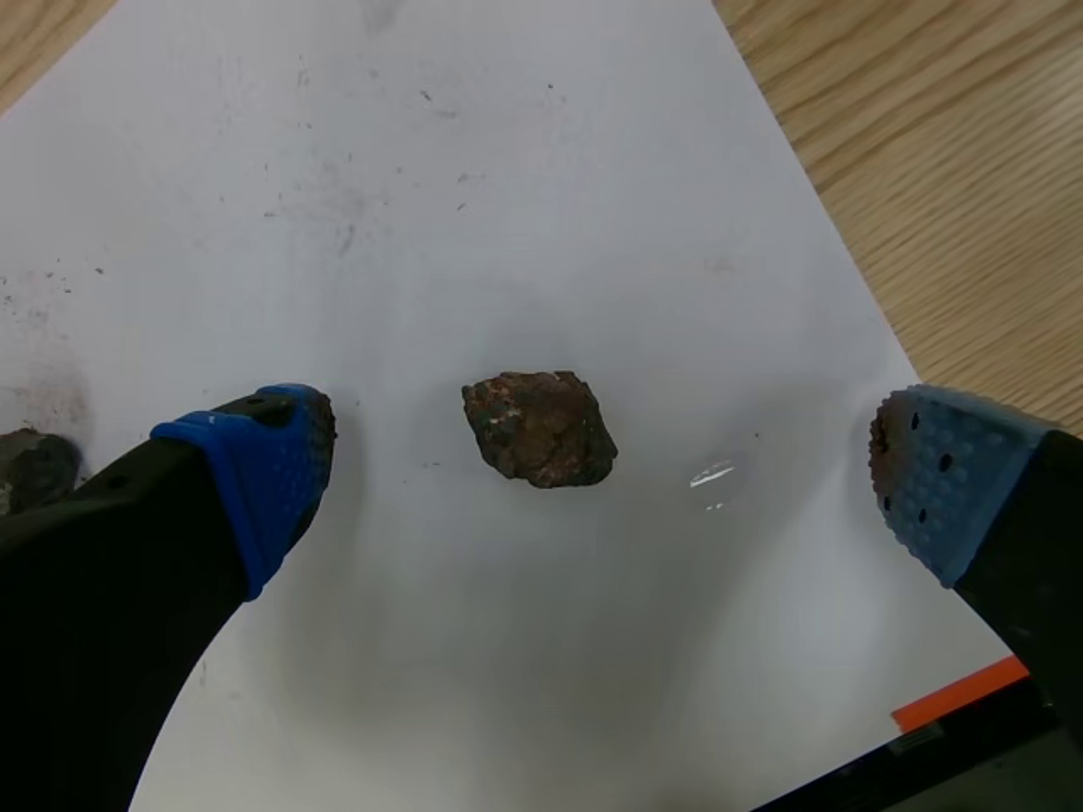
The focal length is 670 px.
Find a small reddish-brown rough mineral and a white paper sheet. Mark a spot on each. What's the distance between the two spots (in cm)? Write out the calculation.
Small reddish-brown rough mineral: pixel (537, 428), depth ≈ 10.5 cm
White paper sheet: pixel (510, 170), depth ≈ 10.7 cm
Offset in the image plane ≈ 4.2 cm
Depth offset = 10.7 - 10.5 = 0.2 cm
Distance = √(offset in the image plane² + depth offset²) = √(4.2² + 0.2²) = 4.2 cm
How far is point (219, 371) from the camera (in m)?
0.121
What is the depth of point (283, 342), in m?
0.118
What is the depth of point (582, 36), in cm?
10.0
